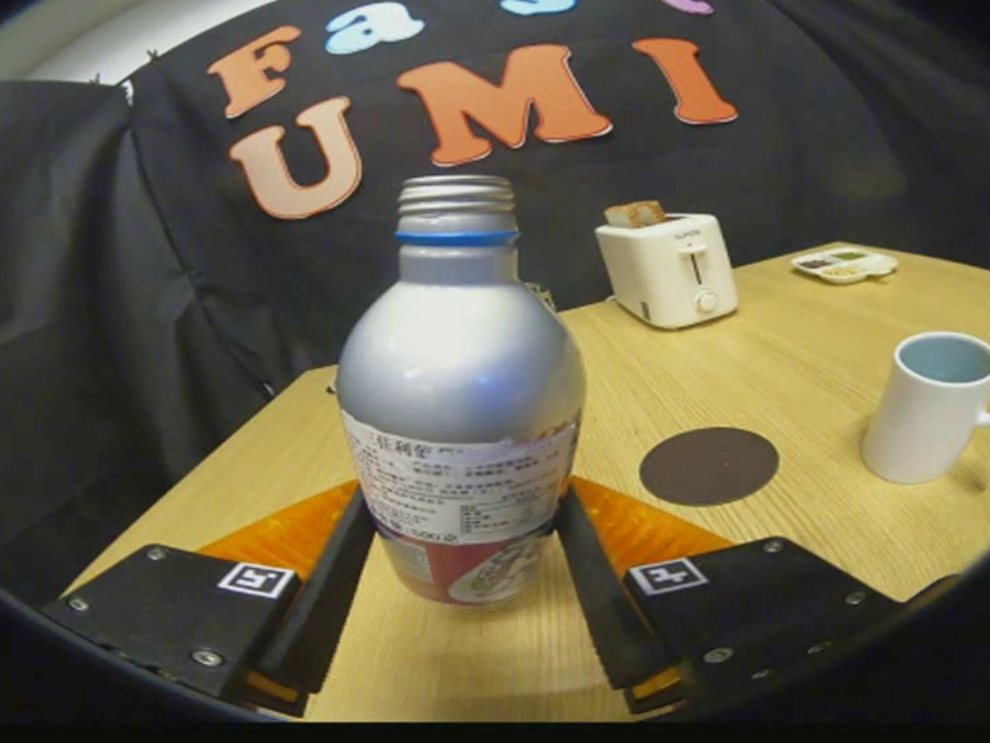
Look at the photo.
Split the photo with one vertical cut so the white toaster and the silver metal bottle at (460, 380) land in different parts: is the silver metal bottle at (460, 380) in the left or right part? left
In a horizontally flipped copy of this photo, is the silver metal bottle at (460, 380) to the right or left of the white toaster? right
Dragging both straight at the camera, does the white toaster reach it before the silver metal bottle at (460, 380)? no
